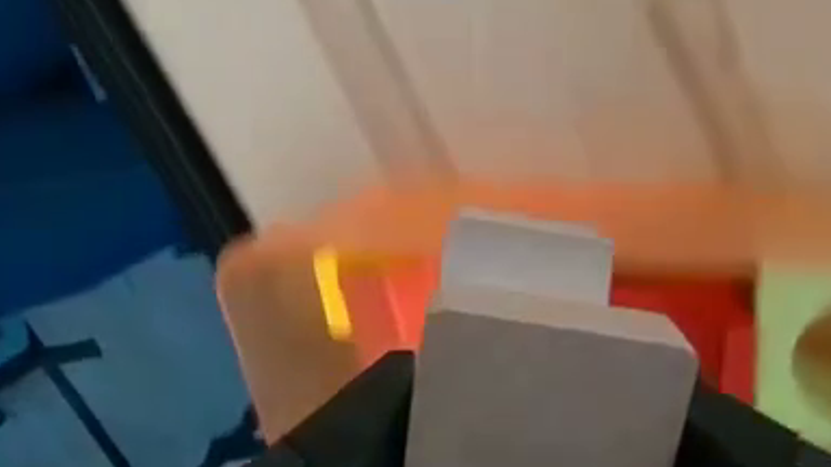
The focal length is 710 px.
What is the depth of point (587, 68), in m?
0.206
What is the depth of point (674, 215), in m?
0.197
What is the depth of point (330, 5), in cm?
22.7
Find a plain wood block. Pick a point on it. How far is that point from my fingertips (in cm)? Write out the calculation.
Where the fingertips would meet: at (523, 379), depth ≈ 10.9 cm
Plain wood block: at (552, 379), depth ≈ 8.0 cm
Ahead = object depth - fingertip depth = 8.0 - 10.9 = -2.9 cm
Right of the fingertips ≈ 0.1 cm
Down from the fingertips ≈ -0.5 cm
Total distance = √(ahead² + right² + down²) = √((-2.9)² + 0.1² + (-0.5)²) = 2.9 cm
